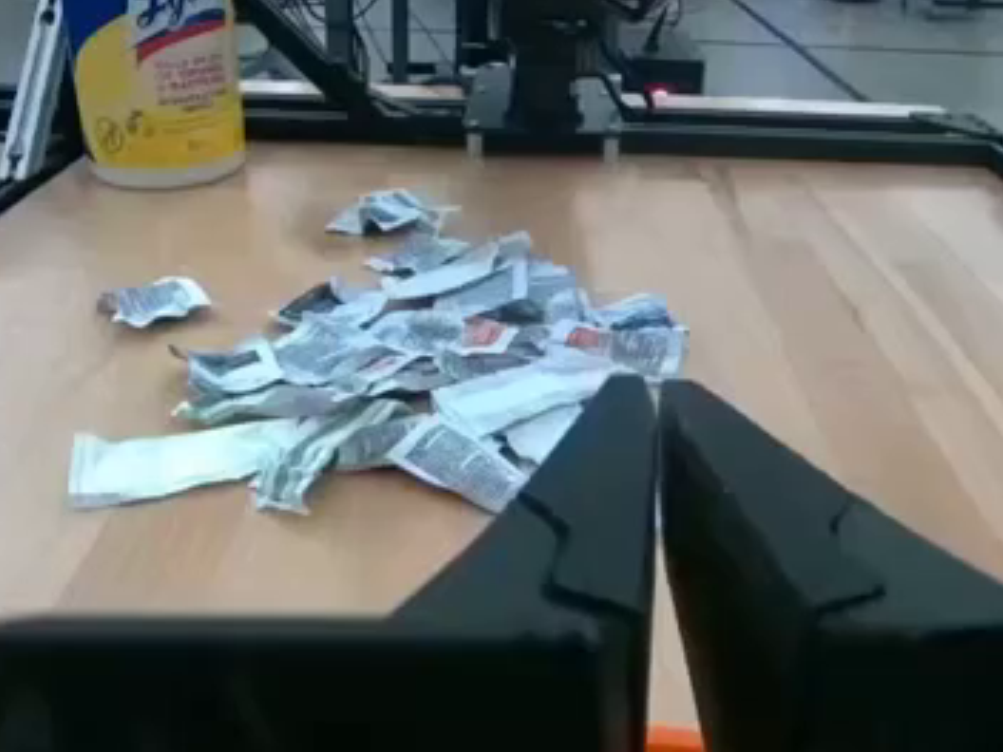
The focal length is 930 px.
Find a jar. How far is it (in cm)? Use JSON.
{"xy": [149, 15], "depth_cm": 56.1}
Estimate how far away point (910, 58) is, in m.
3.751
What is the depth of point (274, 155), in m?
0.654
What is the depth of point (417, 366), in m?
0.384
